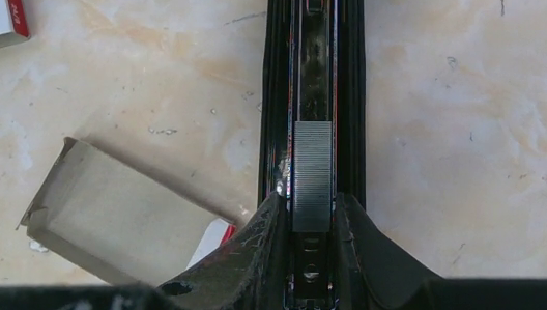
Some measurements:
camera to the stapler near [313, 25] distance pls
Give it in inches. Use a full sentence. The distance from the camera to the stapler near [313, 25] is 5.7 inches.
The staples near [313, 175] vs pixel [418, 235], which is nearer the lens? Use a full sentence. Depth-wise, of the staples near [313, 175] and pixel [418, 235], the nearer is the staples near [313, 175].
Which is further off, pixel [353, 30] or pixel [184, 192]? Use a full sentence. From the camera's viewpoint, the farther of pixel [353, 30] and pixel [184, 192] is pixel [184, 192].
